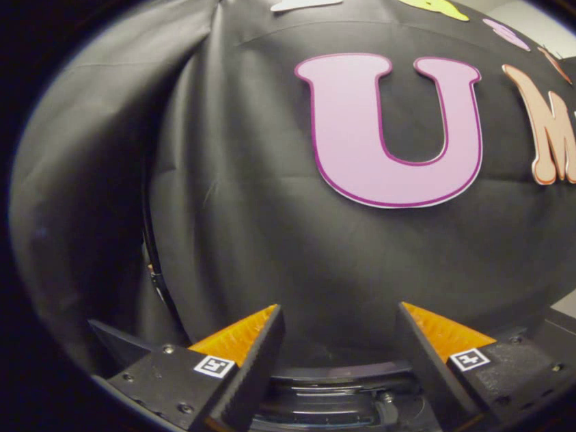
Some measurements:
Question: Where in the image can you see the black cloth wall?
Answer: (309, 238)

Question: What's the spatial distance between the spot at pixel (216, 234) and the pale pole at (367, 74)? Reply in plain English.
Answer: I don't see the pale pole anywhere in the frame.

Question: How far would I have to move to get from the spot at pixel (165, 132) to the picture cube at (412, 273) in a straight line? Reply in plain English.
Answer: I don't see the picture cube anywhere in the frame.

